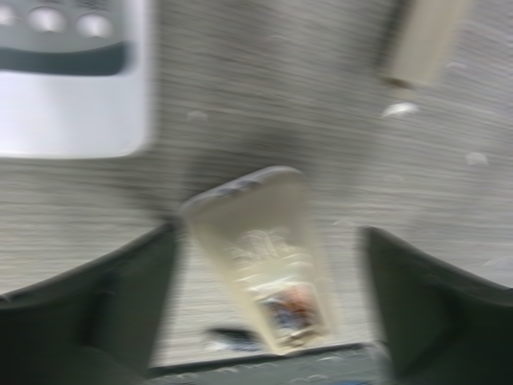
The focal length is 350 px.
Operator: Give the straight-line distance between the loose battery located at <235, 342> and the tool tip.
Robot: roughly 9.5 cm
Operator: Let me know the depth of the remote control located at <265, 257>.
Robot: Looks like 14.0 cm.
